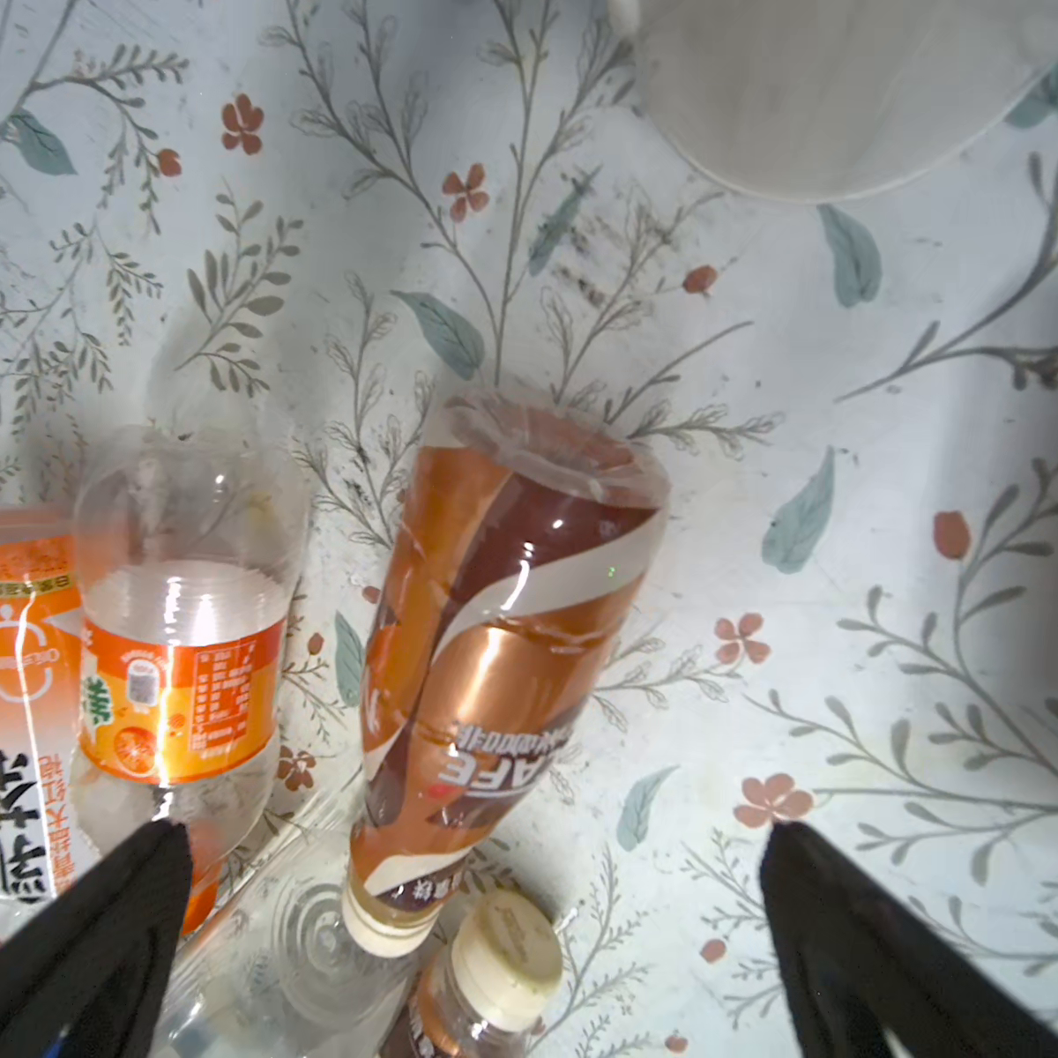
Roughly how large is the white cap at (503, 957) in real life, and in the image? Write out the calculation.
Physical span ≈ 3.2 cm
Opposite edges: (460, 930), (555, 991)
Span in the image = sqrt((555 - 460)^2 + (991 - 930)^2) = 113 px
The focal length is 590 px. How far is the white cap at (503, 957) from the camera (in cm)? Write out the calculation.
Distance = focal length * physical span / span in the image = 590 * 3.2 / 113 = 16.7 cm
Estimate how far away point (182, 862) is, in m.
0.094
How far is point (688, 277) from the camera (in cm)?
15.3
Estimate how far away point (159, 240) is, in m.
0.205
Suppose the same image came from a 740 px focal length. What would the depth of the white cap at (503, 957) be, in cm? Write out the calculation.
Distance = focal length * physical span / span in the image = 740 * 3.2 / 113 = 21.0 cm
